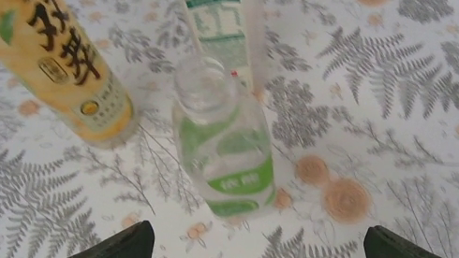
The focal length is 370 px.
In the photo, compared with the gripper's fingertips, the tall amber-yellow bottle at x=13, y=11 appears higher.
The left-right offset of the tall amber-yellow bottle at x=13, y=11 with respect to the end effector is 148 mm left.
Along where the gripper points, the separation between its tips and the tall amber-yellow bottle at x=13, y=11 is 138 mm.
